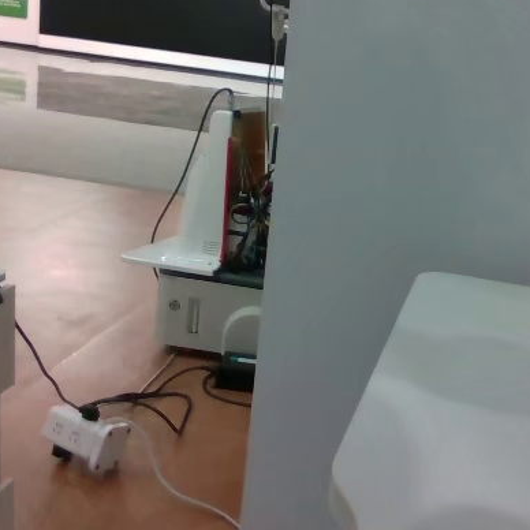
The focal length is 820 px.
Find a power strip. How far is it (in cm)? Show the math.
Location: (94, 441)
Opposite edges: (43, 427), (123, 452)
Span in pixels = √((123 − 43)² + (452 − 427)²) = 84 px
True span ≈ 15.9 cm
Depth = focal length × true span / span in pixels = 820 × 15.9 / 84 = 155.2 cm
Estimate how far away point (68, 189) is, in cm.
344.1
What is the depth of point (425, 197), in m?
0.78
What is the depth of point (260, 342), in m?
0.86
